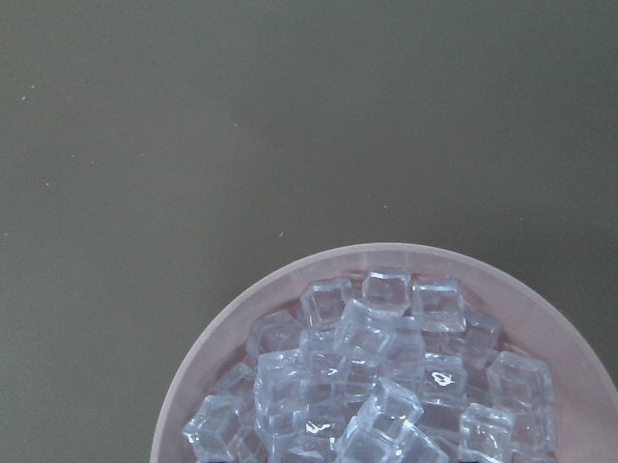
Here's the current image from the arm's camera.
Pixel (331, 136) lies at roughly 29.5 centimeters from the camera.
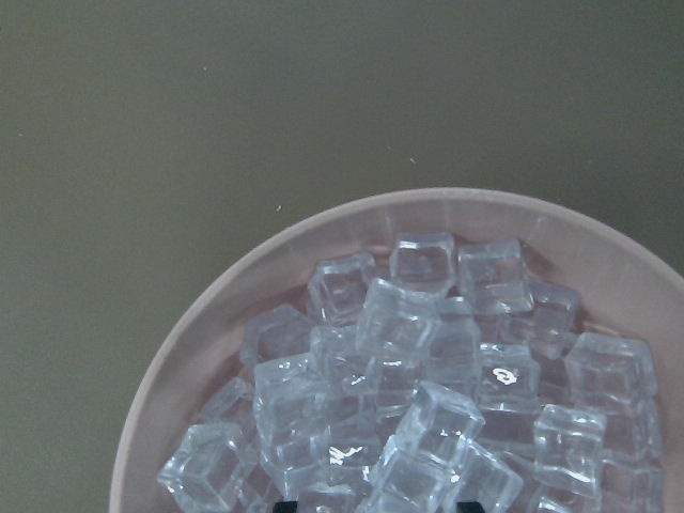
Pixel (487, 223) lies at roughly 16.3 centimeters from the camera.
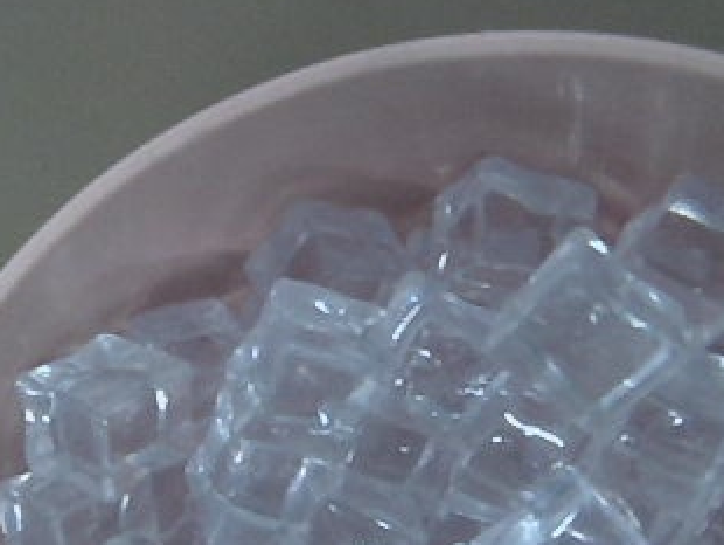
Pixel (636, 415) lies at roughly 18.9 centimeters from the camera.
